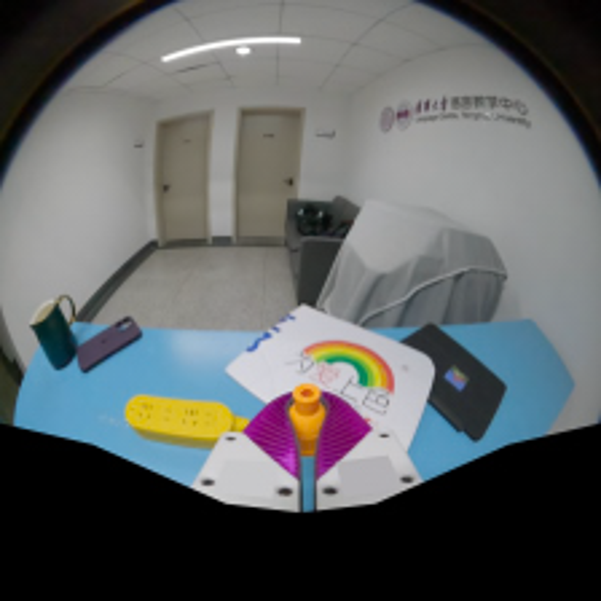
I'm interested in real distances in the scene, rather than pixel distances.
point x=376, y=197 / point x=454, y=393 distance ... 2.2 m
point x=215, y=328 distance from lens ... 1.7 m
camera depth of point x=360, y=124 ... 2.2 m
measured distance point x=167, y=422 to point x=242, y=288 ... 2.0 m
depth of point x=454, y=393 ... 0.3 m
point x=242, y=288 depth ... 2.2 m
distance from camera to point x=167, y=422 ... 0.2 m
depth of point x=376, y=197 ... 2.1 m
